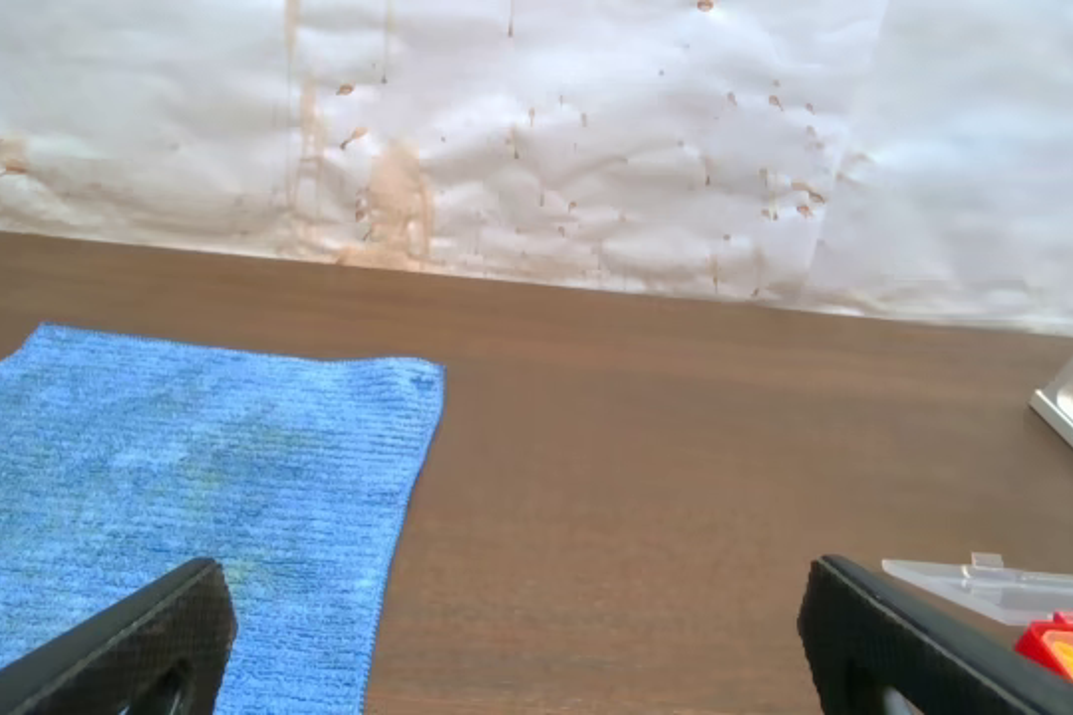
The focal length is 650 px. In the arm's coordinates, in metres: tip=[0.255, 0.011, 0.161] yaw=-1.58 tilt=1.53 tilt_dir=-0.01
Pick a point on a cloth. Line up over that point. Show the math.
Cloth: at (138, 499)
Spot straight below the gripper: below the picture
Offset right in the picture ≈ -0.186 m
Offset up in the picture ≈ 0.176 m
Picture right, in the arm's axes = (cos(yaw), sin(yaw)) = (cos(-1.58), sin(-1.58)) = (-0.009, -1.000)
Picture up, in the arm's axes = (-sin(yaw), cos(yaw)) = (1.000, -0.009)
Move = offset right × picture right + offset up × picture up = -0.186 × (-0.009, -1.000) + 0.176 × (1.000, -0.009) = (0.178, 0.184) m
Target = tip + move = (0.255, 0.011) + (0.178, 0.184) = (0.433, 0.195) m
Distance to move = √(0.178² + 0.184²) = 0.256 m
Lined up to begin with (within 0.02 m)? 0.256 ≥ 0.02, so no
